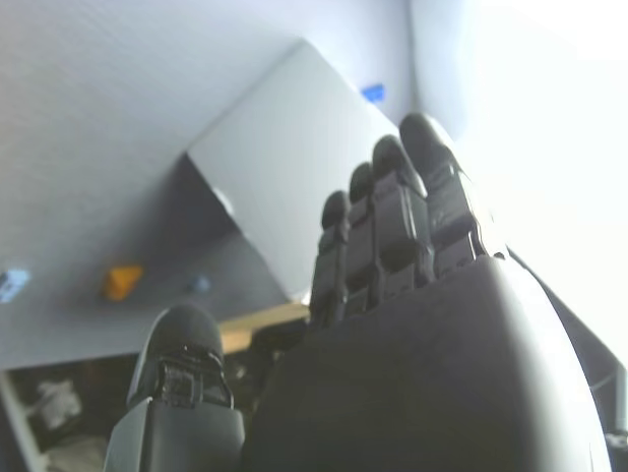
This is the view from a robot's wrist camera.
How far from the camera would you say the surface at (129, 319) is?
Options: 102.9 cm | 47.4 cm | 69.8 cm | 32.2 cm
47.4 cm
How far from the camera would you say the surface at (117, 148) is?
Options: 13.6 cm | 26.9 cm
26.9 cm
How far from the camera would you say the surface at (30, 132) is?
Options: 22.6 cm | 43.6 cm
22.6 cm
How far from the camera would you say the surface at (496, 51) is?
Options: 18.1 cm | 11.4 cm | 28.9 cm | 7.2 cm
28.9 cm
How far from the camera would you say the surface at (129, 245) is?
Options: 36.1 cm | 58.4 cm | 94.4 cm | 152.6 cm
36.1 cm
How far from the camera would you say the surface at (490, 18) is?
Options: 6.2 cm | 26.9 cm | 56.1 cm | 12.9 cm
26.9 cm
